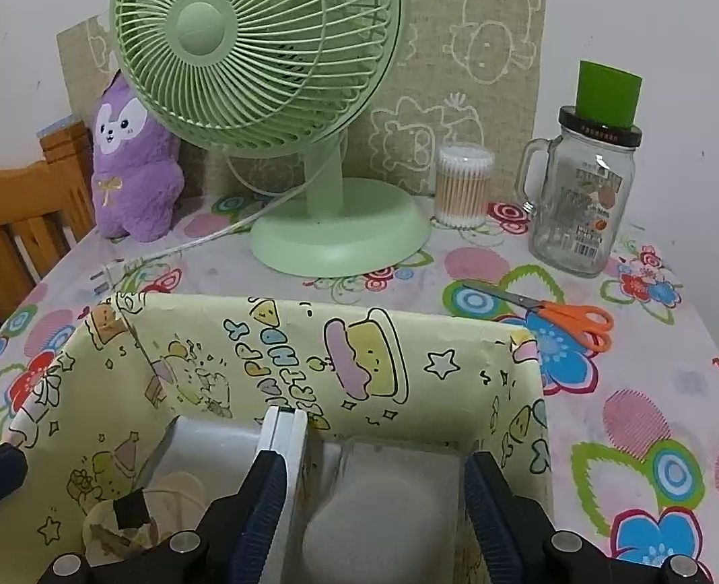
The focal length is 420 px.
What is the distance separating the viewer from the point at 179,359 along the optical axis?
0.188 metres

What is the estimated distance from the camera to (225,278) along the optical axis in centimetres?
35.9

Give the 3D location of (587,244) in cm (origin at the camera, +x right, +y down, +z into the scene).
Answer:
(19.2, -4.7, 31.5)

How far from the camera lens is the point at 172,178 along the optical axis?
415 millimetres

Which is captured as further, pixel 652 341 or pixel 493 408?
pixel 652 341

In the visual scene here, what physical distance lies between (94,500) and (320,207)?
0.301 meters

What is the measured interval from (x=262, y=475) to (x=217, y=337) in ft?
0.294

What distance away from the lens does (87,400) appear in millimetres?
158

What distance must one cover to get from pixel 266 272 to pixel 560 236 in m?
0.259

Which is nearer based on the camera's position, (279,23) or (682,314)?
(279,23)

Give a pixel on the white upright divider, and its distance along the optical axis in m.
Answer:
[279,436], 0.170 m

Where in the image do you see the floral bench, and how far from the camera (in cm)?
(634, 436), 20.7 cm

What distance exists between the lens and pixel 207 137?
27.1cm

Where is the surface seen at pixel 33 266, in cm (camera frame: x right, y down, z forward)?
(-65.2, -8.2, 64.4)

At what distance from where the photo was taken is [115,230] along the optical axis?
43.7cm

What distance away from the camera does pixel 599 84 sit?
252mm

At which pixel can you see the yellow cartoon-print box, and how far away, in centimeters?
(351, 360), 16.7 centimeters

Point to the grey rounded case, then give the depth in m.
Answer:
[377,537], 0.128 m

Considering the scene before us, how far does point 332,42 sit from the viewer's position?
20.4 centimetres

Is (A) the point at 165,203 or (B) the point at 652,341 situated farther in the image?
(A) the point at 165,203

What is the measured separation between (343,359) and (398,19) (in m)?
0.188
